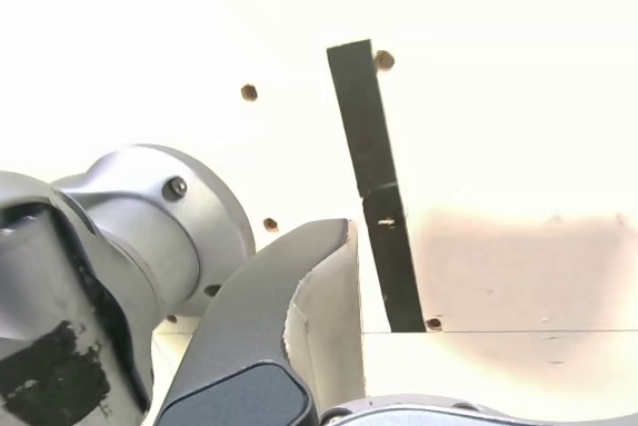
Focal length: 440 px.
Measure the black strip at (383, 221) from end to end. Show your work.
Physical span: about 14.8 cm
Edges: (348, 45), (405, 332)
Span in the image = sqrt((405 - 348)^2 + (332 - 45)^2) = 293 px
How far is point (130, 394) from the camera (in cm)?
18.3
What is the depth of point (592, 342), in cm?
21.9
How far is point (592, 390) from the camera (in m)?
0.234
